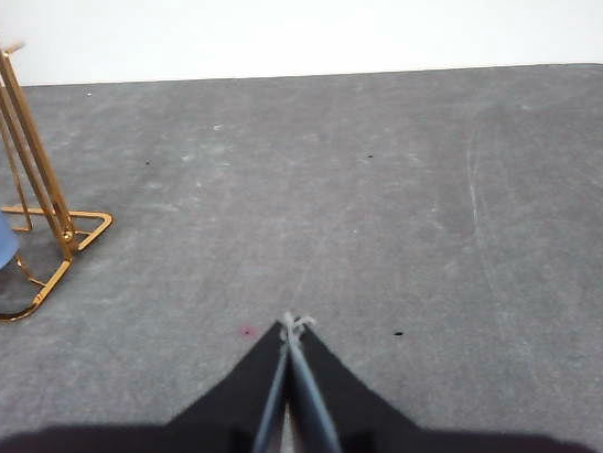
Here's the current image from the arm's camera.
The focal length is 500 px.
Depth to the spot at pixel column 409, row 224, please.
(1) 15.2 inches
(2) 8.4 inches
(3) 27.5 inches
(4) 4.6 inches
1

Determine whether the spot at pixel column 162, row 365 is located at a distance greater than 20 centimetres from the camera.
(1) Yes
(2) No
1

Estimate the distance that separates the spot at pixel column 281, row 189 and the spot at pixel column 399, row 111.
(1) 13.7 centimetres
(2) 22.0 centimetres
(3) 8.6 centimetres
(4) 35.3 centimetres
2

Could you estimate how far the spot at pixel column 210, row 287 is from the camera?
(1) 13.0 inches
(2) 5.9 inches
1

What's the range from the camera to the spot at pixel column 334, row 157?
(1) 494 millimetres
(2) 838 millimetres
1

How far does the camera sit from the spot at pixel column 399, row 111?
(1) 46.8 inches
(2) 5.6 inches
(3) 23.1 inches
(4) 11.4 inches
3

